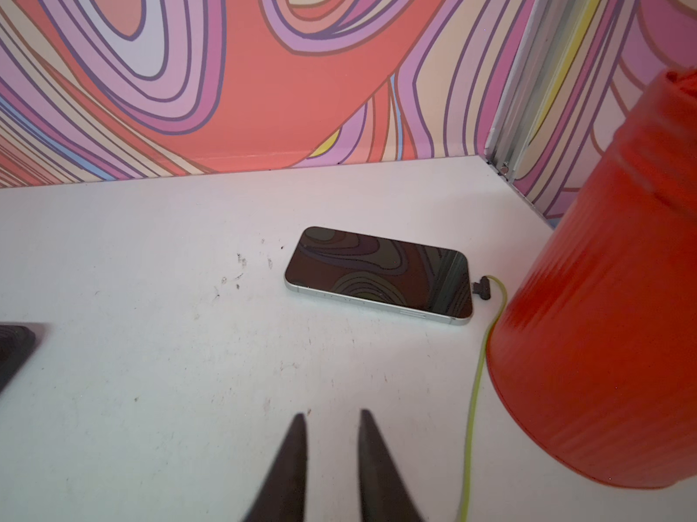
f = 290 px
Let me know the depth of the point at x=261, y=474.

Estimated at 0.152 m.

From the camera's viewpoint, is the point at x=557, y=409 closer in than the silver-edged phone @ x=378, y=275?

yes

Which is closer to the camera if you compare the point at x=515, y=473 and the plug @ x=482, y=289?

It's the point at x=515, y=473.

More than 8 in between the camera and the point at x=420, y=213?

yes

